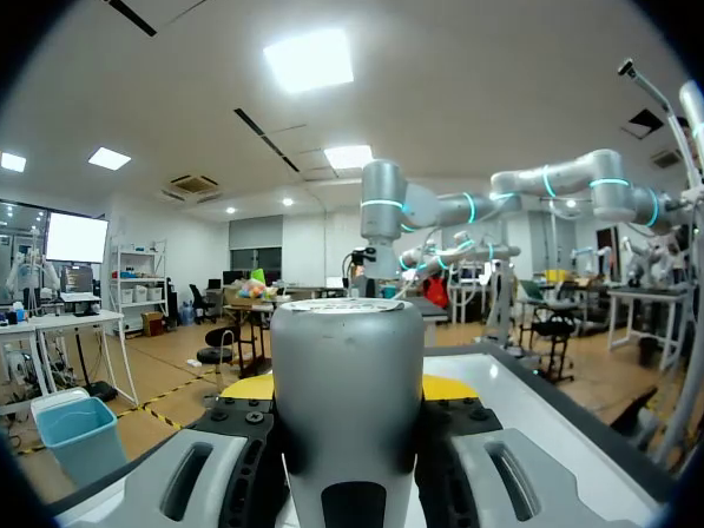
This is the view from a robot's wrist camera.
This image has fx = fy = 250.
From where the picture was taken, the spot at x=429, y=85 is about 5.7 feet away.
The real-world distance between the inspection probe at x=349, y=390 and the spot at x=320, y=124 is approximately 9.2 feet.
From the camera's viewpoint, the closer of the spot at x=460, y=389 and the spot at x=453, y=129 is the spot at x=460, y=389.
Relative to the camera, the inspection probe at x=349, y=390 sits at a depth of 0.2 feet.
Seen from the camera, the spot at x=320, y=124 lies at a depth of 7.8 feet.
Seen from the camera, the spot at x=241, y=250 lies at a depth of 17.6 feet.
